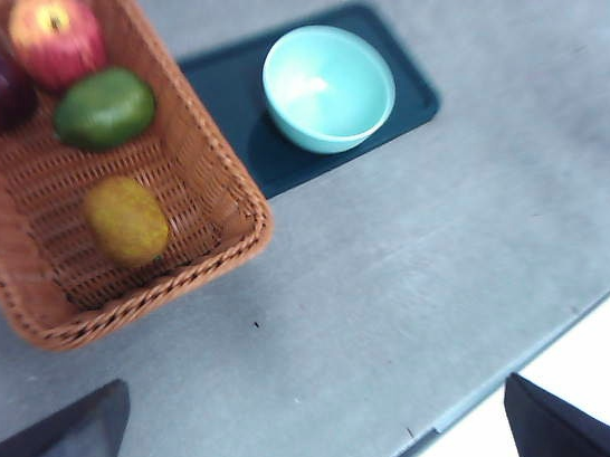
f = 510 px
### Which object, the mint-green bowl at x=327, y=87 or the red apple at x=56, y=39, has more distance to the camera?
The farther one is the mint-green bowl.

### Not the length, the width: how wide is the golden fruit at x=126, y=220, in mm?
My estimate is 51 mm.

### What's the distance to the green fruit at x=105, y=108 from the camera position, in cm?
Maybe 40.4 cm.

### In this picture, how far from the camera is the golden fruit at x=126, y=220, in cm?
Estimated at 37.7 cm.

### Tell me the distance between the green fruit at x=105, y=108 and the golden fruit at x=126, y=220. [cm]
roughly 9.9 cm

